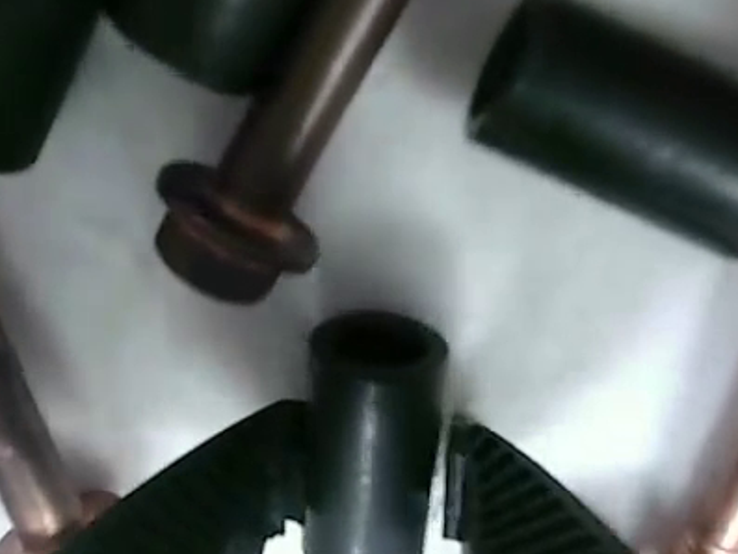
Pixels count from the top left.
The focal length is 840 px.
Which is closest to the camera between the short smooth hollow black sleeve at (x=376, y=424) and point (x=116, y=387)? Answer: The short smooth hollow black sleeve at (x=376, y=424)
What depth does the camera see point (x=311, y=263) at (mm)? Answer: About 113 mm
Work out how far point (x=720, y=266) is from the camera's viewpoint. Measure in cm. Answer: About 12.3 cm
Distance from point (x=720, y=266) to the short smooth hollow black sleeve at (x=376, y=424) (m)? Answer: About 0.055 m
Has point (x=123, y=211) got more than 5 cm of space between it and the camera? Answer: Yes
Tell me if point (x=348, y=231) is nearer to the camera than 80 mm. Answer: No
